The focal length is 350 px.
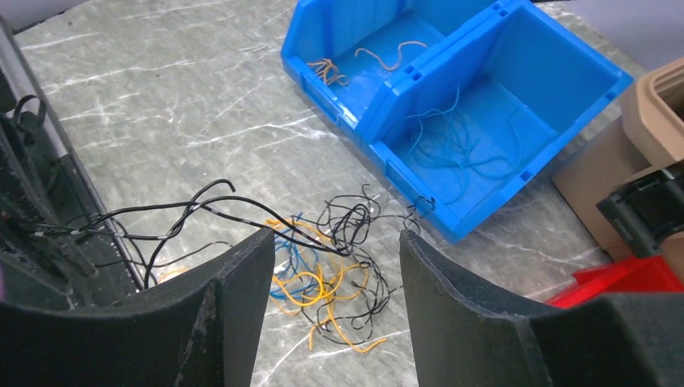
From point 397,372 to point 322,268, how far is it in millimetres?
133

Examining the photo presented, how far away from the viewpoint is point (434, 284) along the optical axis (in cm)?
8.7

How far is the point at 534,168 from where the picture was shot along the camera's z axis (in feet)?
1.045

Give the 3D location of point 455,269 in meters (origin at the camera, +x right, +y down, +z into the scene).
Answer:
(0.030, 0.021, 0.097)

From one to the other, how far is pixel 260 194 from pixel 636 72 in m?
0.552

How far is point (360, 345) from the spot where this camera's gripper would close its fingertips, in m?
0.262

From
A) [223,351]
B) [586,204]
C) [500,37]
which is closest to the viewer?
[223,351]

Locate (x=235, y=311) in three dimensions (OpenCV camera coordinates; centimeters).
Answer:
(-3.1, 3.3, 9.7)

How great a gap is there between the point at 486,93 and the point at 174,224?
1.423 ft

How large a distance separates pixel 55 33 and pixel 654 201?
0.749 m

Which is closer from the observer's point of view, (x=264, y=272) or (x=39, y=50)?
(x=264, y=272)

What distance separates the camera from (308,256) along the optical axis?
1.310ft

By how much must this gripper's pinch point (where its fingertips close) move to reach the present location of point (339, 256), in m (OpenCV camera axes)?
(-0.004, 0.055, 0.251)

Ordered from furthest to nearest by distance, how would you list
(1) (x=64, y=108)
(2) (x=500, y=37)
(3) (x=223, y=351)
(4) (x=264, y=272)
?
(1) (x=64, y=108) → (2) (x=500, y=37) → (4) (x=264, y=272) → (3) (x=223, y=351)

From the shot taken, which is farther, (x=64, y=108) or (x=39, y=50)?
(x=39, y=50)

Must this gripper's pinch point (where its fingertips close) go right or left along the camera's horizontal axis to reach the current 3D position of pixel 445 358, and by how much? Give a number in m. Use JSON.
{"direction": "right", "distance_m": 0.027}

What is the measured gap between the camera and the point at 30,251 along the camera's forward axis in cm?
12.4

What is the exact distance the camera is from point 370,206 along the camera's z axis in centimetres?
42.1

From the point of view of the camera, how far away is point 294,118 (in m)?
0.461

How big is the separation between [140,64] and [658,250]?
2.001ft

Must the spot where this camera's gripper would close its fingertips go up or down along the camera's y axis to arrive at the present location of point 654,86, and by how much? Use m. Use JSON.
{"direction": "up", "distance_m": 0.104}

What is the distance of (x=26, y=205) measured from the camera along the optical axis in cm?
11.9

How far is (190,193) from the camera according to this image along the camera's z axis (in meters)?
0.423

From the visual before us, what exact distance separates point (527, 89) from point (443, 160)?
0.147 meters

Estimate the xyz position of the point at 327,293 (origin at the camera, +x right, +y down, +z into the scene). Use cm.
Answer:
(-2.2, 11.2, 38.4)

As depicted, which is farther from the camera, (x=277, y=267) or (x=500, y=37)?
(x=500, y=37)

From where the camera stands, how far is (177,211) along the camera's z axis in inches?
16.34
